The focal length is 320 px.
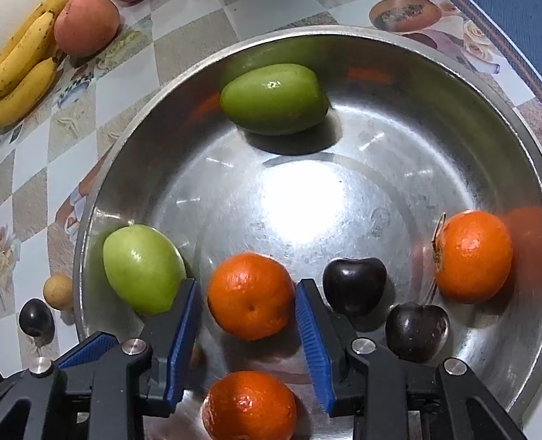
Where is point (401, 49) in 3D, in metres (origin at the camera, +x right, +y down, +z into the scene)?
(0.063, -0.079, 0.124)

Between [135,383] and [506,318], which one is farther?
[506,318]

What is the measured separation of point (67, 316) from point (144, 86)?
7.12 inches

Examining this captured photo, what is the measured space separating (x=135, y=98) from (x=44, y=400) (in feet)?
0.71

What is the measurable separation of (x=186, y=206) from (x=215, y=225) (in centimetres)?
2.2

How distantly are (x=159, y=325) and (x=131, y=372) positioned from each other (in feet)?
0.07

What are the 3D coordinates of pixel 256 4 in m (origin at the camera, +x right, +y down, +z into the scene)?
(-0.008, -0.167, 0.204)

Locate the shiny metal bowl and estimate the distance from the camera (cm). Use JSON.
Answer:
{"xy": [504, 142], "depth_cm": 10.5}

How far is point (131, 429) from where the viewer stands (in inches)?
1.94

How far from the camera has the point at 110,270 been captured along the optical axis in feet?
0.45

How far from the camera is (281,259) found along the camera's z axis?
0.15 m

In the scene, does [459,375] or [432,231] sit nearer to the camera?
[459,375]

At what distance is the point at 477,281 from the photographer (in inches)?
3.70

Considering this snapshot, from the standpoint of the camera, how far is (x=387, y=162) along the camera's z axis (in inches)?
5.73

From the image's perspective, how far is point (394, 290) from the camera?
0.430ft

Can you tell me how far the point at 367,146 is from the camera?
0.494 feet

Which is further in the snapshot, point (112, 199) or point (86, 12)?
point (86, 12)

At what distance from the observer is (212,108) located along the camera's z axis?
0.17 m
